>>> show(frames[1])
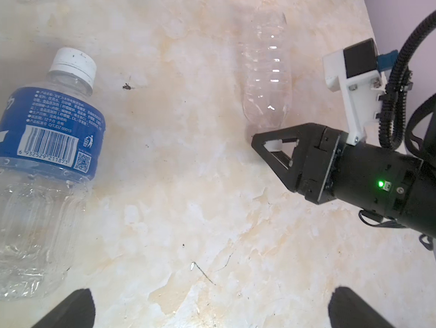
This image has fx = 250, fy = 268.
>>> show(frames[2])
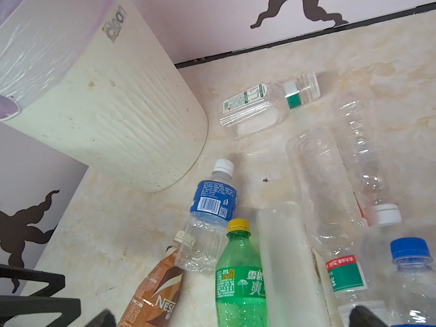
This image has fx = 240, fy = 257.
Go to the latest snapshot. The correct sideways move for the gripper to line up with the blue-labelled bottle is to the right.
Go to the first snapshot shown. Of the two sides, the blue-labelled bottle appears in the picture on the left.
